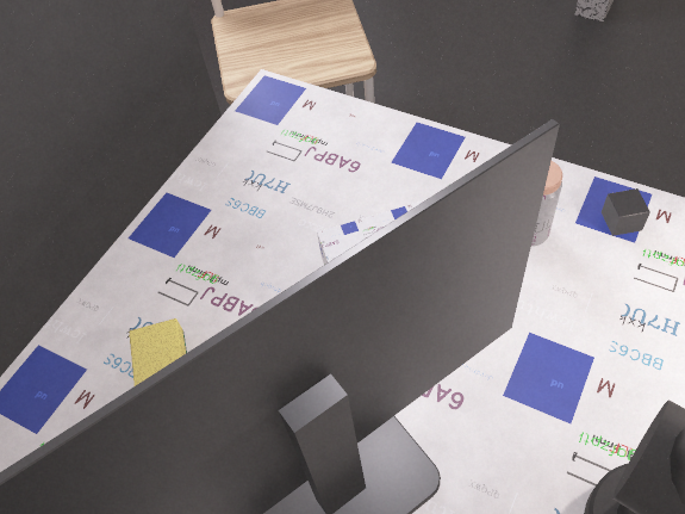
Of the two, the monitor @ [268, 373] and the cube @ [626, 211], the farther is the cube.
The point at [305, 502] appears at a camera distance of 0.81 m.
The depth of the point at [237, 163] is 1.14 m.
